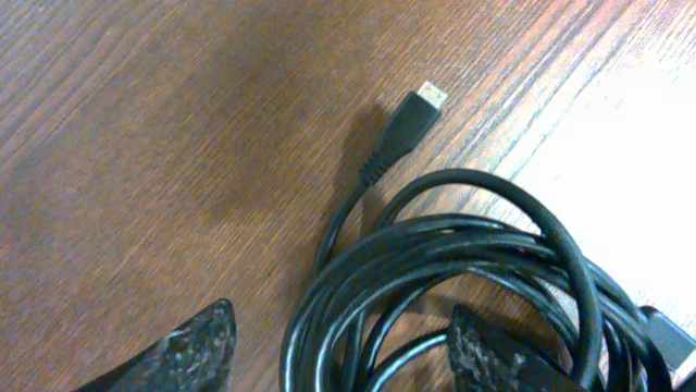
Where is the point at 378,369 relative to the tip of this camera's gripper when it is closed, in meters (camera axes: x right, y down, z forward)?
(0.012, 0.030, 0.035)

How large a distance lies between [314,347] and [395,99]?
107 millimetres

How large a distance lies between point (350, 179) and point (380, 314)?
0.185 feet

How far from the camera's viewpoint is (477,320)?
0.082 meters

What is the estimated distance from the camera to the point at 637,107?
0.158 metres

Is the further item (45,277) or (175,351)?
(45,277)

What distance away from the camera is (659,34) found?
16.4cm

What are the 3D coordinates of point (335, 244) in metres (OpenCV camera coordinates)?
(-0.006, 0.020, 0.146)

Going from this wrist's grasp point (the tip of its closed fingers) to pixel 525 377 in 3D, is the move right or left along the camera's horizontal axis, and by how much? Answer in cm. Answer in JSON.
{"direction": "right", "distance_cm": 3.2}

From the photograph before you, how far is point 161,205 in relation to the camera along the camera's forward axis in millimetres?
150

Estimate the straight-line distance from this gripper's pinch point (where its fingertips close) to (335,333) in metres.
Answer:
0.027

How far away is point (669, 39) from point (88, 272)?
0.279 meters

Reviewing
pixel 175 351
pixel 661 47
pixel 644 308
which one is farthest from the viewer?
pixel 661 47

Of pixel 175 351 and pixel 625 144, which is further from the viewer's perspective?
pixel 625 144

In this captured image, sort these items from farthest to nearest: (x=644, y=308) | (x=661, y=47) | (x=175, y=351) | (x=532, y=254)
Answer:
(x=661, y=47) > (x=644, y=308) > (x=532, y=254) > (x=175, y=351)

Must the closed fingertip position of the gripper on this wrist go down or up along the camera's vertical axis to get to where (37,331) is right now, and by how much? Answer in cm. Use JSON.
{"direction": "down", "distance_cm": 2.0}

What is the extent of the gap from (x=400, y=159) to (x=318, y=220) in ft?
0.145

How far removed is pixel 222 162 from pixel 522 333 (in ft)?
0.472

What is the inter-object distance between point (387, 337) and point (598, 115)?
135 millimetres

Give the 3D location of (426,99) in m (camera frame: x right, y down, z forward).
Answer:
(0.033, -0.041, 0.147)

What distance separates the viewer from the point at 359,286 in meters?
0.122

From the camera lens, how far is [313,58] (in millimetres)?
161

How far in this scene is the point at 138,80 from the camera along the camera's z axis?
159 mm

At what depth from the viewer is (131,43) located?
0.161m

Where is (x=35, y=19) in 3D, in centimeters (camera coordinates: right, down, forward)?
(-14.6, -8.3, 16.3)

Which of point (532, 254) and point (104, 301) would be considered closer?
point (532, 254)

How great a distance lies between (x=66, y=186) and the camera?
15.1cm
